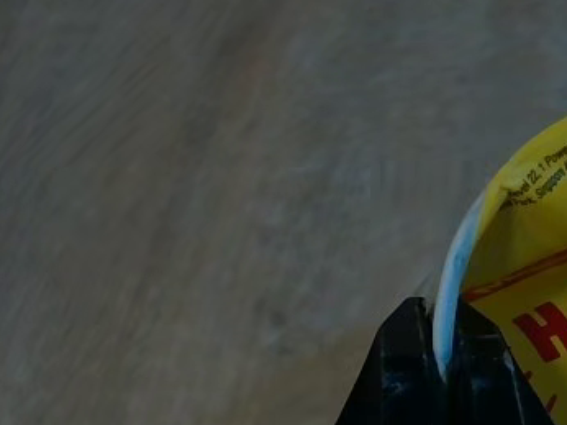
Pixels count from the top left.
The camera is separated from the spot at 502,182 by 10.8 cm.
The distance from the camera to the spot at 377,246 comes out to 27.8 cm.
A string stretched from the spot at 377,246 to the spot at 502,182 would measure 17.2 cm.
